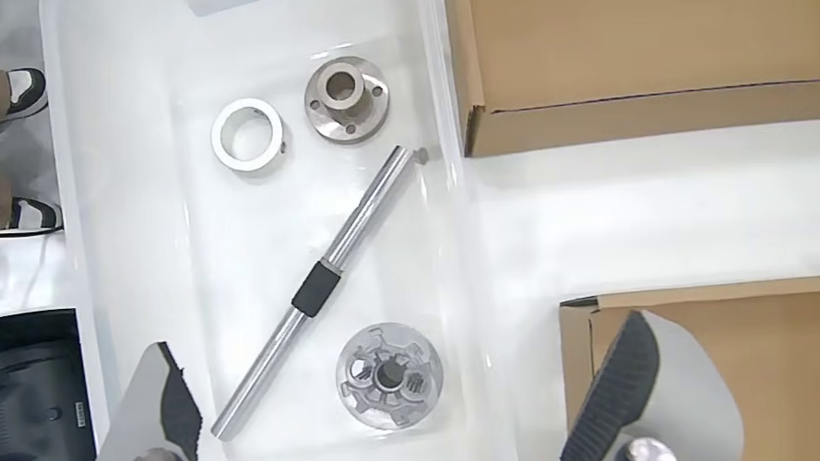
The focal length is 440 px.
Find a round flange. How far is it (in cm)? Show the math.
Pixel: (348, 100)
Edge pixels: (346, 56), (346, 142)
Apparent size = 142 − 56 = 86 px
Real size ≈ 5.6 cm
Depth = focal length × real size ÷ apparent size = 440 × 5.6 ÷ 86 = 28.7 cm
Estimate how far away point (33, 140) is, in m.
1.008
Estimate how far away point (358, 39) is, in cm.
30.2
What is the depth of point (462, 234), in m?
0.295
